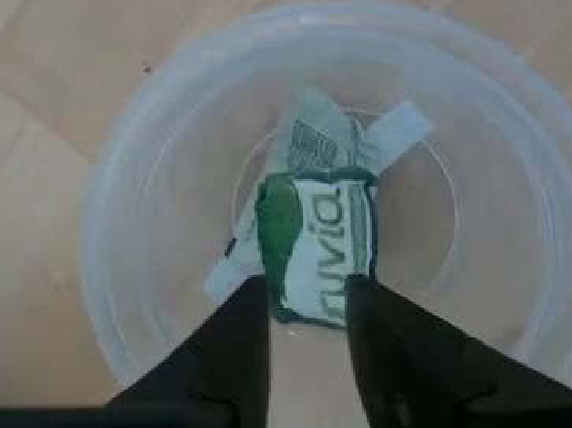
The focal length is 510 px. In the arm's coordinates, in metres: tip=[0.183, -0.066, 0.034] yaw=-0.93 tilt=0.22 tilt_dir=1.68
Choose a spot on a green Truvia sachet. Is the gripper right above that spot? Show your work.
Green Truvia sachet: at (312, 203)
Spot straight below the gripper: (308, 273)
Offset right in the picture ~ 0.000 m
Offset up in the picture ~ 0.016 m
Picture right, in the arm's axes = (cos(yaw), sin(yaw)) = (cos(-0.93), sin(-0.93)) = (0.598, -0.802)
Picture up, in the arm's axes = (-sin(yaw), cos(yaw)) = (0.802, 0.598)
Move = offset right * picture right + offset up * picture up = 0.000 * (0.598, -0.802) + 0.016 * (0.802, 0.598) = (0.013, 0.010) m
New position = tip + move = (0.183, -0.066) + (0.013, 0.010) = (0.196, -0.056) m
Length of the move = sqrt(0.013**2 + 0.010**2) = 0.016 m
Lined up (within 0.02 m)? 0.016 < 0.02, so yes
